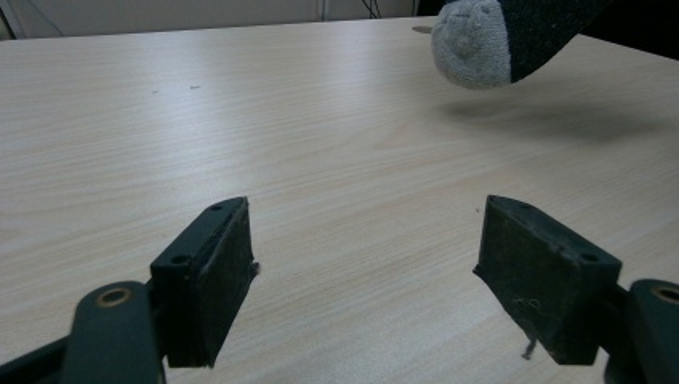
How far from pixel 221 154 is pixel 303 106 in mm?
93

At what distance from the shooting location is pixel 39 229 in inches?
6.18

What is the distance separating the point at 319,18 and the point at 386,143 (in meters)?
1.43

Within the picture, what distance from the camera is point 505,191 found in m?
0.22

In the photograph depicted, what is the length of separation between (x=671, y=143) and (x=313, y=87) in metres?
0.32

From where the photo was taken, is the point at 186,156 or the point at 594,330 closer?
the point at 594,330

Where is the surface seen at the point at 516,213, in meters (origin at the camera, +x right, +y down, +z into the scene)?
(0.043, 0.005, 0.083)

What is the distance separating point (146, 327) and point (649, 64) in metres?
0.70

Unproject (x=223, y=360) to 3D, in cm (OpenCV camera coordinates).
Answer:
(-4.0, 5.7, 11.8)

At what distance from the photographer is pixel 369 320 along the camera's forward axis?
0.14 meters

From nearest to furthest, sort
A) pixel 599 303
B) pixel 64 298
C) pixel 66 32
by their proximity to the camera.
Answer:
pixel 599 303 < pixel 64 298 < pixel 66 32

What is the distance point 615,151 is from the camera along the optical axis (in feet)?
0.90

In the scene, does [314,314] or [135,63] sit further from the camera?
[135,63]

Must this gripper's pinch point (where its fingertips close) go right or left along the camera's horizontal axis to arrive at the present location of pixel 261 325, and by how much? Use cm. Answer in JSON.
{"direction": "left", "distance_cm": 3.9}

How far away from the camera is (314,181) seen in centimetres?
20.5

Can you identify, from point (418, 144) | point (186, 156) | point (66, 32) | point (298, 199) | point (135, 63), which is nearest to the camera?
point (298, 199)

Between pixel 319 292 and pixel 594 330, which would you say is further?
pixel 319 292

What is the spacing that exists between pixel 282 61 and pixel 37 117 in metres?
0.22

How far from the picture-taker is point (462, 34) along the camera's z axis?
0.25 metres

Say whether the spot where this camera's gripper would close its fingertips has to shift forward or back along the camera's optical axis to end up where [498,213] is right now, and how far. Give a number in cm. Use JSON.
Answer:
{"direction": "back", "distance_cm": 2.7}

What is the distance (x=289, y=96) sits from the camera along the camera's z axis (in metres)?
0.30

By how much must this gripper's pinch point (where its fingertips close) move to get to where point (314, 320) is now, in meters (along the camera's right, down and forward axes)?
(-0.019, 0.042, 0.020)

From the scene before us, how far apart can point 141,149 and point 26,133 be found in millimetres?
76

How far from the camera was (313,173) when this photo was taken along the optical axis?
21.2 centimetres

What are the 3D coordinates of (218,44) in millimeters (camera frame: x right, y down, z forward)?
(-142, -174, 406)

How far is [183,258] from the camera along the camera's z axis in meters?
0.07

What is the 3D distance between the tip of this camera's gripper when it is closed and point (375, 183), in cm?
9.8
